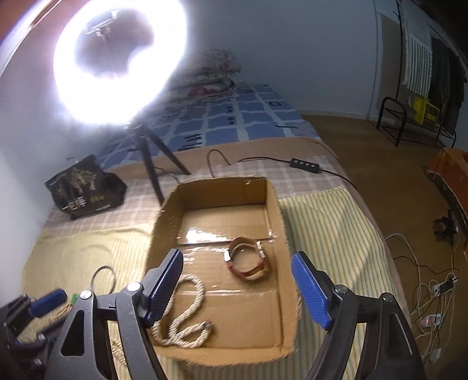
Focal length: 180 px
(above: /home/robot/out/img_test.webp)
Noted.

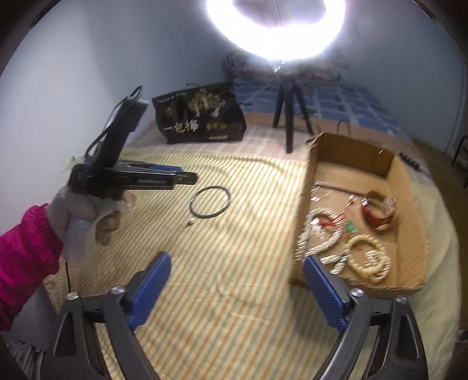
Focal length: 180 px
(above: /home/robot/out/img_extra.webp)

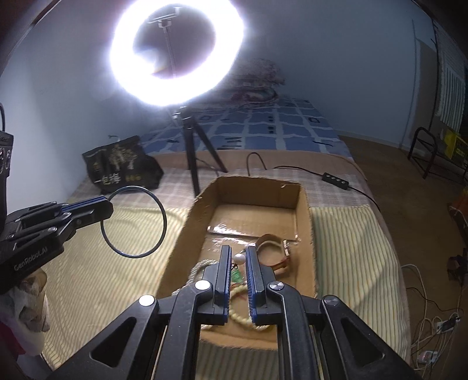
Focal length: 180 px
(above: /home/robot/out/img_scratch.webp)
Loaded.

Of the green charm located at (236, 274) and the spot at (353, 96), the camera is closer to the green charm located at (236, 274).
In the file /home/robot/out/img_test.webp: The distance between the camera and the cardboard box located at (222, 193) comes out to 31.5 centimetres.
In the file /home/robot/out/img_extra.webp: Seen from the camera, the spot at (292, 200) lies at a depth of 27.2 centimetres.
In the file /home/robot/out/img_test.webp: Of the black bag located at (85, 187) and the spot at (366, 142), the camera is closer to the black bag located at (85, 187).
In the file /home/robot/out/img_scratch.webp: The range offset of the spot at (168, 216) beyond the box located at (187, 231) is 9.7 centimetres.
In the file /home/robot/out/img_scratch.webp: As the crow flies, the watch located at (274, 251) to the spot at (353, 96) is 165.7 centimetres.
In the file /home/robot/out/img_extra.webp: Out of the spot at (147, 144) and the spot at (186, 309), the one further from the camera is the spot at (147, 144).
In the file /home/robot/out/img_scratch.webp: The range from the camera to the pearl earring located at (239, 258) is 24.8 centimetres.
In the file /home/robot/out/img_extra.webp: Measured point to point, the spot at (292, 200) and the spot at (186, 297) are 20.7 centimetres apart.
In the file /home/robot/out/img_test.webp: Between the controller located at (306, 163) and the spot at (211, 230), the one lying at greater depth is the controller located at (306, 163).
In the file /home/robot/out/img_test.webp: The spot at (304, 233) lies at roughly 27.6 centimetres from the camera.
